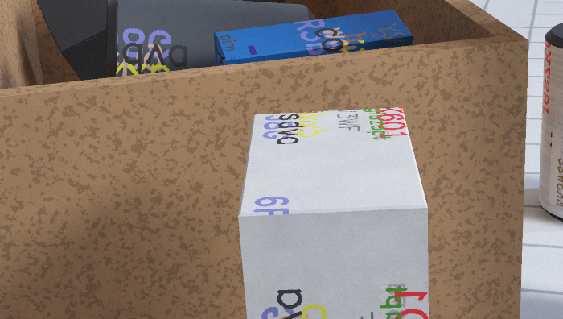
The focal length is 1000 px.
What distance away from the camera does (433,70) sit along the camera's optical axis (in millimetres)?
444

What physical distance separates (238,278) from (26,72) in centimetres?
28.9

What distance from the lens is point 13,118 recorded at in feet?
1.38

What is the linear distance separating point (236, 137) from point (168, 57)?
8.7cm

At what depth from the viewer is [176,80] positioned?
16.79 inches

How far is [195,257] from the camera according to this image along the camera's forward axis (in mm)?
459

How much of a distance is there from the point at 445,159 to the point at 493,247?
0.178 feet

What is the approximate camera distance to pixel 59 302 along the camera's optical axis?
0.46m

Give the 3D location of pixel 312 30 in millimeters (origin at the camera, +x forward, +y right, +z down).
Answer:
(485, 15, -62)

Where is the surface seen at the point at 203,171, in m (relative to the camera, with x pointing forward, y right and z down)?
(0.444, -0.034, 0.005)

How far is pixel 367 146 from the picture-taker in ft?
1.20

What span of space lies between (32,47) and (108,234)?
13.19 inches

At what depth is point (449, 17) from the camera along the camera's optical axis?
1.700ft

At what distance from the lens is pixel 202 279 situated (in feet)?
1.52

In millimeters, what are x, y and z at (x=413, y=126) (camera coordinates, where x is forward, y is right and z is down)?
(452, 59, -15)

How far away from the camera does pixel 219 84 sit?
430 millimetres
